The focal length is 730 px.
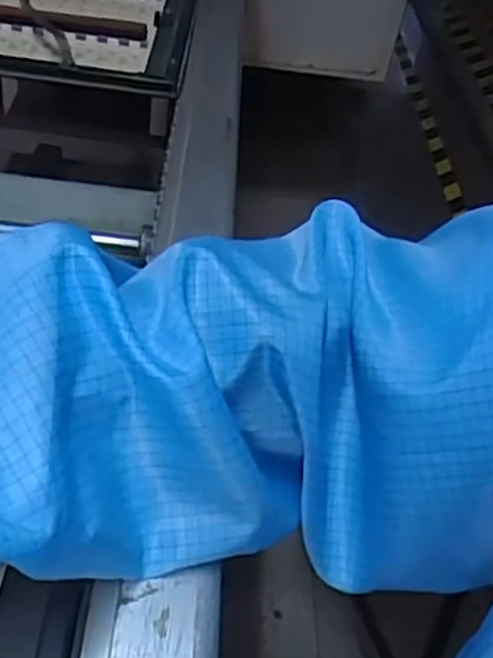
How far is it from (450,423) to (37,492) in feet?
0.493

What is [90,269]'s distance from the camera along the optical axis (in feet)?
0.829

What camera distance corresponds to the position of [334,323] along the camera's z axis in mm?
327

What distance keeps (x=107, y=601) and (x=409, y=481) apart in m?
0.124

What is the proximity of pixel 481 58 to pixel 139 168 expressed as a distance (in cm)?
165.7

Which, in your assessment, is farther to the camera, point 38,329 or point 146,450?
point 146,450

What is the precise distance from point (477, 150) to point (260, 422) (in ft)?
6.235

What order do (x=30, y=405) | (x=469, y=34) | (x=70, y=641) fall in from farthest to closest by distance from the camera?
(x=469, y=34) → (x=70, y=641) → (x=30, y=405)

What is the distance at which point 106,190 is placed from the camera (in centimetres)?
66.7

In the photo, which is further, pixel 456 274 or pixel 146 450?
pixel 456 274

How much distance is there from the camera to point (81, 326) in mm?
257

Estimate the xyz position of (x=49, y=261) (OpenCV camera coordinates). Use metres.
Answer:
(-0.067, -0.023, 0.245)

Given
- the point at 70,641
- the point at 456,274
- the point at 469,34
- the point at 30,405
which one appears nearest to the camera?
the point at 30,405

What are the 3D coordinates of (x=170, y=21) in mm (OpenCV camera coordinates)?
(-73, -296, 700)

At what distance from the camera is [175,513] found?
0.281 meters

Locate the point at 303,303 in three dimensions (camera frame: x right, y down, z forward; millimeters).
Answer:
(23, -10, 294)

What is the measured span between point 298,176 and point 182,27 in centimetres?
132.2

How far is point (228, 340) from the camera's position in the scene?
284 mm

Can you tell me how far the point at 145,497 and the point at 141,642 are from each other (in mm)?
50

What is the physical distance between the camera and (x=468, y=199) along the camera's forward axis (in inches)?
75.39

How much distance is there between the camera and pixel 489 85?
7.439 ft

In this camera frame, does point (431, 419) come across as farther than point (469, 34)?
No

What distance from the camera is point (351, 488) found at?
33.5 centimetres
